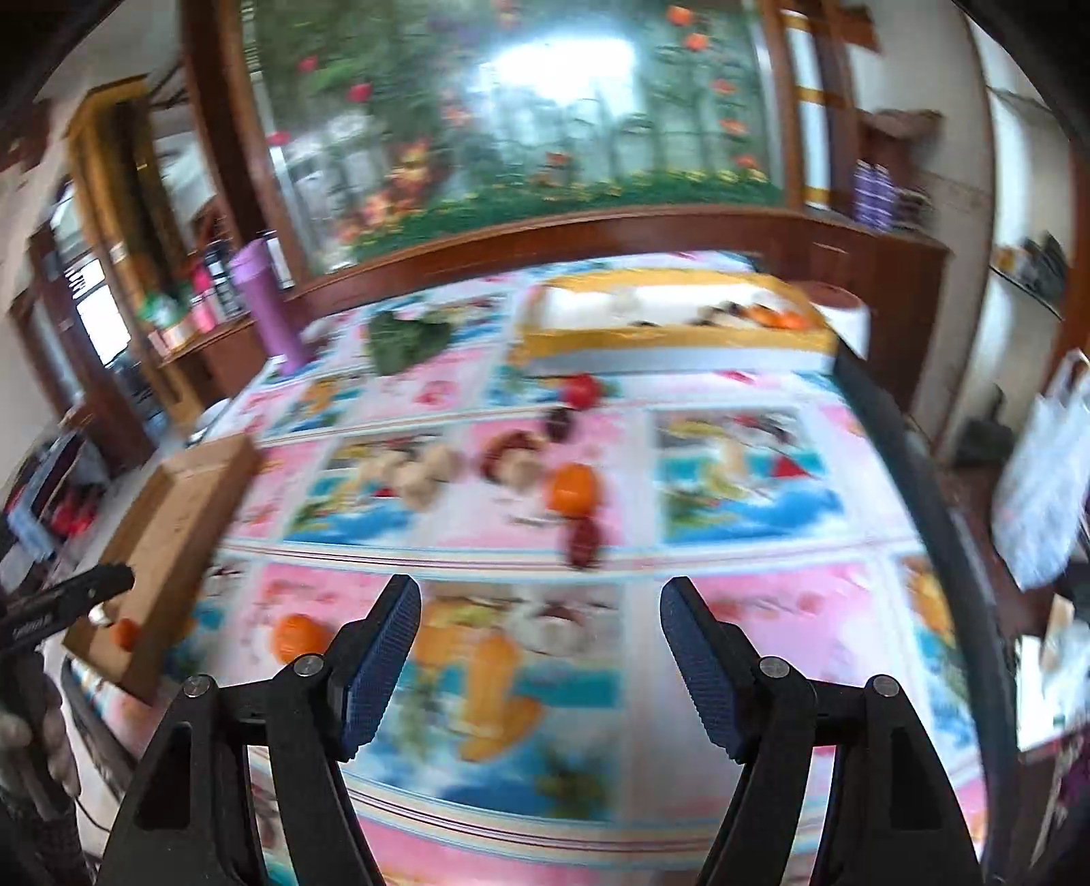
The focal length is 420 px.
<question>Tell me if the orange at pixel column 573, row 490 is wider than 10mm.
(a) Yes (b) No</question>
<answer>(a) Yes</answer>
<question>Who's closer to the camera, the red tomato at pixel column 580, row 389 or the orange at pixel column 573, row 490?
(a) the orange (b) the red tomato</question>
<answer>(a) the orange</answer>
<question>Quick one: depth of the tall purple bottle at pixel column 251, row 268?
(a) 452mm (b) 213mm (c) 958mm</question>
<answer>(a) 452mm</answer>
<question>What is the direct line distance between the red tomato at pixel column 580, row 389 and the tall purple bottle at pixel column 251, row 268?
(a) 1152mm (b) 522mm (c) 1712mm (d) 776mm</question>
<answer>(b) 522mm</answer>
